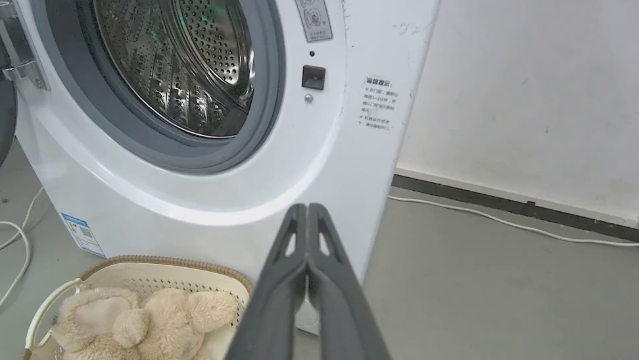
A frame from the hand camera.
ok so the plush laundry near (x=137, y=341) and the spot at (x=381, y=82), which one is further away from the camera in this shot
Between the plush laundry near (x=137, y=341) and the spot at (x=381, y=82), the greater distance from the camera belongs to the plush laundry near (x=137, y=341).
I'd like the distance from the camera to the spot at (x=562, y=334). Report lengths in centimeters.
The estimated depth of the spot at (x=562, y=334) from the camera is 63.5 centimeters.
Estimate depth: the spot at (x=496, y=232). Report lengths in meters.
The range from the camera to the spot at (x=496, y=232) is 0.850 meters.
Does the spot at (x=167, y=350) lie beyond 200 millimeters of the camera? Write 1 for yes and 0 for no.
1
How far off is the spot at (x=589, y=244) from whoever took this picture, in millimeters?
The camera is separated from the spot at (x=589, y=244) by 831 millimeters.
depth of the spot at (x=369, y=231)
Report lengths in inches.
The spot at (x=369, y=231) lies at roughly 15.1 inches from the camera.
